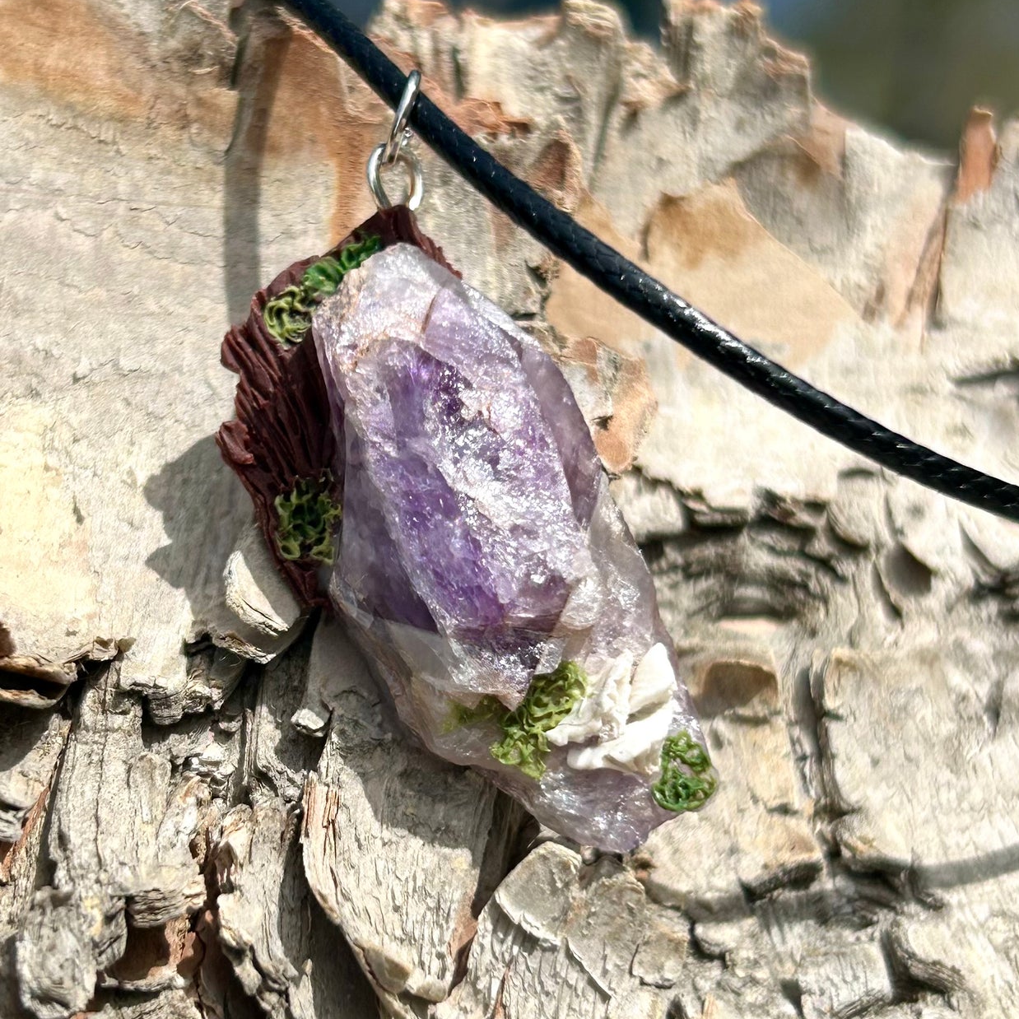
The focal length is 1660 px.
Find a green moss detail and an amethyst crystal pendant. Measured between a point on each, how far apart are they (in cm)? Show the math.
Green moss detail: at (529, 717), depth ≈ 9.6 cm
Amethyst crystal pendant: at (486, 554), depth ≈ 9.3 cm
Offset in the image plane ≈ 1.0 cm
Depth offset = 9.6 - 9.3 = 0.3 cm
Distance = √(offset in the image plane² + depth offset²) = √(1.0² + 0.3²) = 1.0 cm
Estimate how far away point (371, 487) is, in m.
0.095
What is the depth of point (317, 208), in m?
0.116
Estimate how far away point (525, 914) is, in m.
0.098
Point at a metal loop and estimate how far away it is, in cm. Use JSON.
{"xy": [398, 150], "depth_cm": 10.1}
